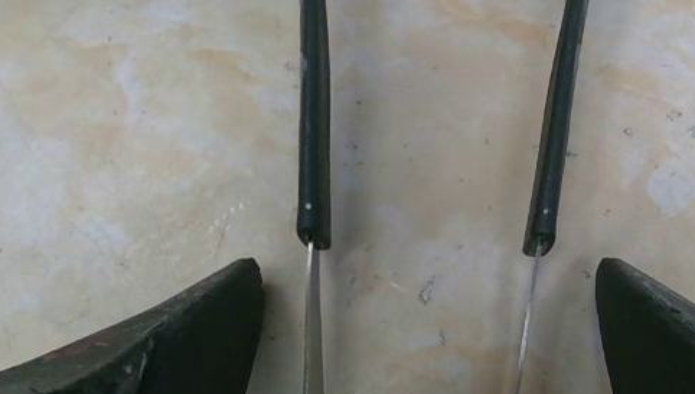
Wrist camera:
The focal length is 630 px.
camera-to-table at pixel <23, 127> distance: 183 mm.
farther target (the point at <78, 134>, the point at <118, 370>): The point at <78, 134>.
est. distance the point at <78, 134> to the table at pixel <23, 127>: 15 mm.
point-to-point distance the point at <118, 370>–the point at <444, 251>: 87 mm.
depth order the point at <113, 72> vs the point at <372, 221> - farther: The point at <113, 72>.
